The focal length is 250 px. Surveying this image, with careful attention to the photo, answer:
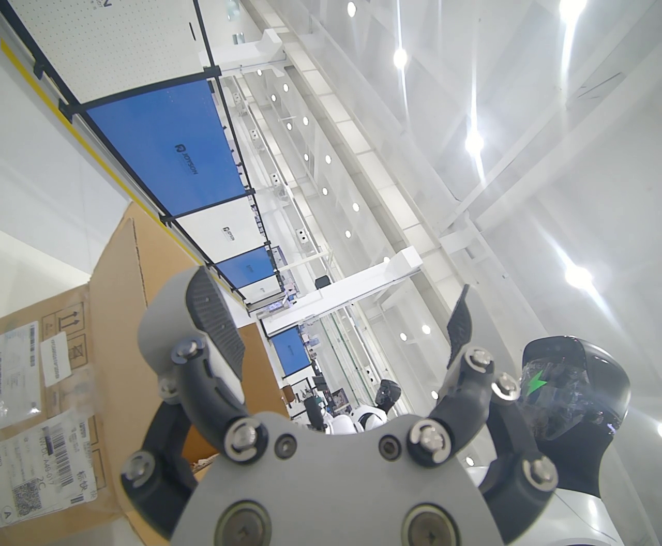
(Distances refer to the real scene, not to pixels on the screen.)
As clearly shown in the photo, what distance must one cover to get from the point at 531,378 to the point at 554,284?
5106 mm

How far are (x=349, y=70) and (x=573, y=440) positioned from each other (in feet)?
26.504

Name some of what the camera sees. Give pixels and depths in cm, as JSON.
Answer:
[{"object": "ceiling", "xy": [516, 155], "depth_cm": 404.2}]

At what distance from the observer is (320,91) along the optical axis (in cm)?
710.7

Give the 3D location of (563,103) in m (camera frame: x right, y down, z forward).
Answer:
(3.263, -2.471, 3.227)

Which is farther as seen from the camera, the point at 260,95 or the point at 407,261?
the point at 260,95

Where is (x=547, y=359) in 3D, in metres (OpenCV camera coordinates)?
(0.420, 0.172, 0.474)

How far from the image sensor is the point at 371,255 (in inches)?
309.91

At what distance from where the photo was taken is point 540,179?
390.0 centimetres

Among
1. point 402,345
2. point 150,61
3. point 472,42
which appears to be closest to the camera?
point 150,61

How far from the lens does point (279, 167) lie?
850.9 cm

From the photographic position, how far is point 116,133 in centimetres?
197.3

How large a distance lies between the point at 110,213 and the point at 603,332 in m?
6.623

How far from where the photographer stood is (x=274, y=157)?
8.524m

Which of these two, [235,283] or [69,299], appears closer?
[69,299]

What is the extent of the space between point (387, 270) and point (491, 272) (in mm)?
2426

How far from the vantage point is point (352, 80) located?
247.62 inches

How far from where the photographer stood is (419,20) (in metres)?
4.389
